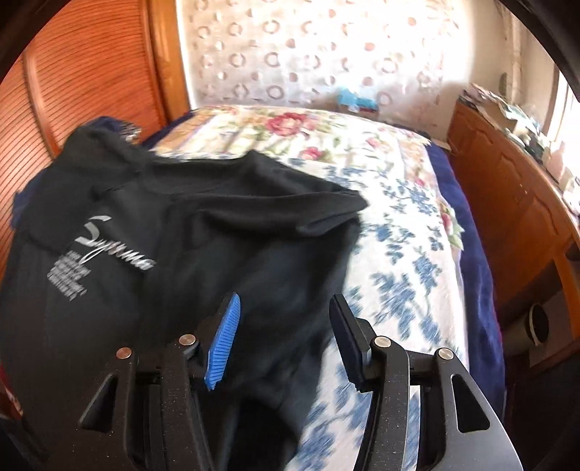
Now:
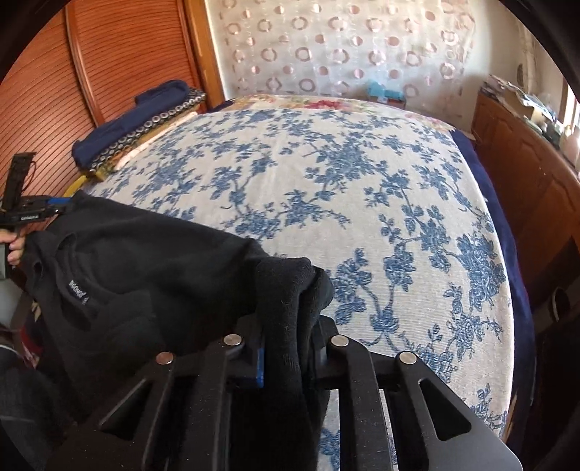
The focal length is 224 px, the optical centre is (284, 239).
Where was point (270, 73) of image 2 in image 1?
[238, 80]
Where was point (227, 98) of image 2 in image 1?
[192, 106]
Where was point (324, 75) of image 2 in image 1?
[294, 82]
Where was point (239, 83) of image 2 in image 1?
[205, 89]
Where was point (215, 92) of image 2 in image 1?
[180, 100]
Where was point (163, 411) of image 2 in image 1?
on the gripper
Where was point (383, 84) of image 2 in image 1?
[356, 91]
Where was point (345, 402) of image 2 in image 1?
on the gripper
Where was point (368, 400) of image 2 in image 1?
on the gripper
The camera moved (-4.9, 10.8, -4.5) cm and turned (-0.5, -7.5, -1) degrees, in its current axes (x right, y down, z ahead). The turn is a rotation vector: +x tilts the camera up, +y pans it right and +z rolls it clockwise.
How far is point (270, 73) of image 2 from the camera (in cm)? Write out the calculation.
In image 1: (238, 80)
Lens distortion: too large to triangulate
Depth by eye: about 164.5 cm
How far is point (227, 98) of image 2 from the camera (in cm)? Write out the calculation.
In image 1: (192, 106)
Lens distortion: too large to triangulate
Depth by eye: about 197.8 cm
